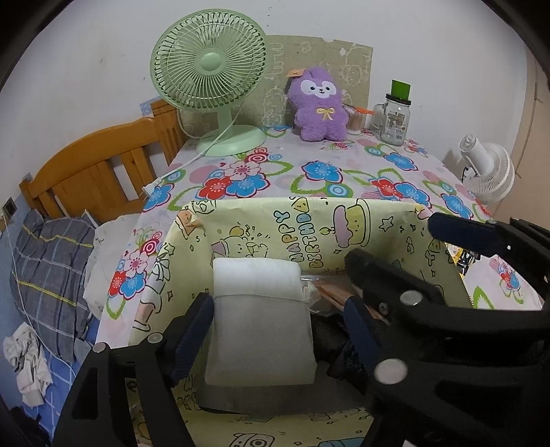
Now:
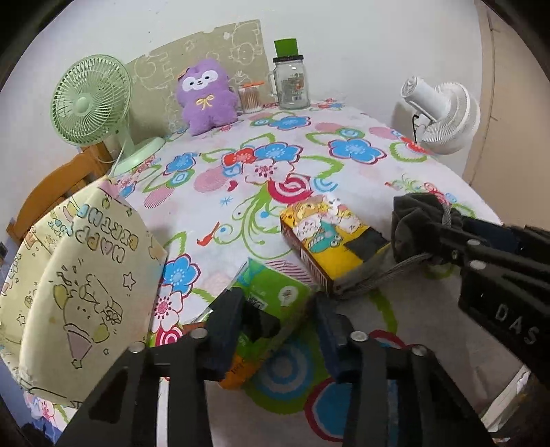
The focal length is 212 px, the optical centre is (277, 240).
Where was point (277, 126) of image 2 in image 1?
[393, 162]
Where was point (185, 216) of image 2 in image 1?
hidden
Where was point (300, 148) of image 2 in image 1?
[427, 195]
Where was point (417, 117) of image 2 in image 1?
[466, 169]
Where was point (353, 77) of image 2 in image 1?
[426, 122]
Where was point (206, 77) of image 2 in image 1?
[327, 88]
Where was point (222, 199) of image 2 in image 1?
hidden
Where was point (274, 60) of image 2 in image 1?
[387, 96]
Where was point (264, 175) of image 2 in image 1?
hidden
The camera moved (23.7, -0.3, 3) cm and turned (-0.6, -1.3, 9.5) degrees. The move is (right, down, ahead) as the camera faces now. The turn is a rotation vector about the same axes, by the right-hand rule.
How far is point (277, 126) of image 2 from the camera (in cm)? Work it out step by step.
Match in image 1: (393, 162)
Lens distortion: too large to triangulate
Estimated depth ≈ 36.4 cm
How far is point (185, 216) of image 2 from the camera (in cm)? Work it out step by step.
Match in image 1: hidden, so can't triangulate
Estimated depth ≈ 21.9 cm
